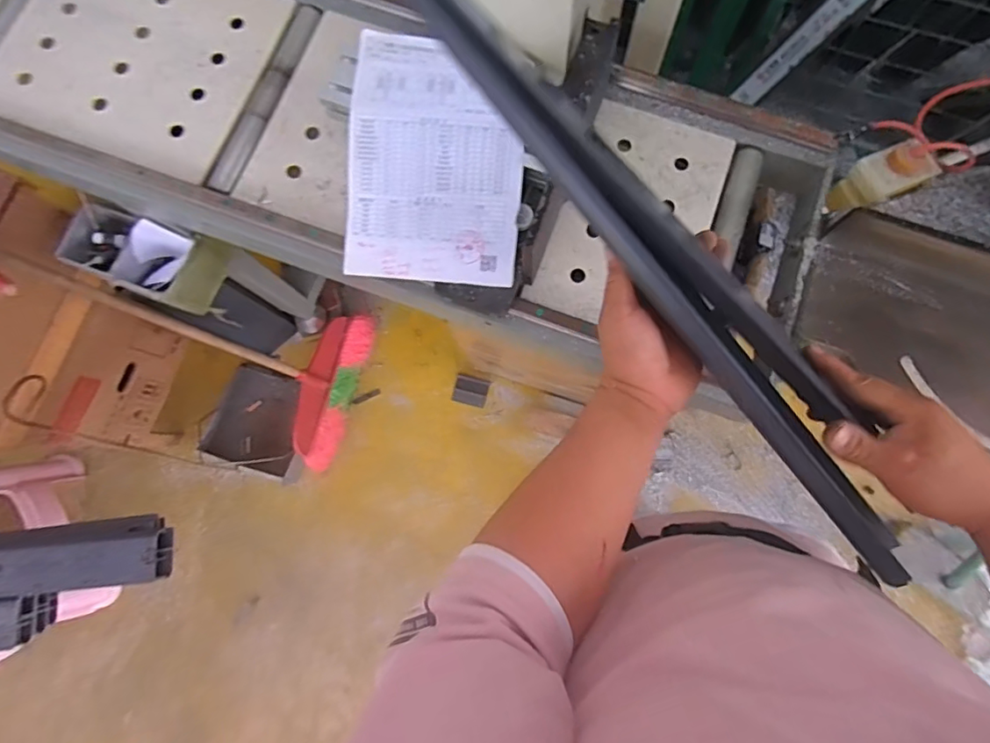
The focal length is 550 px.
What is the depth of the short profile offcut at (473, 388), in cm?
143.2
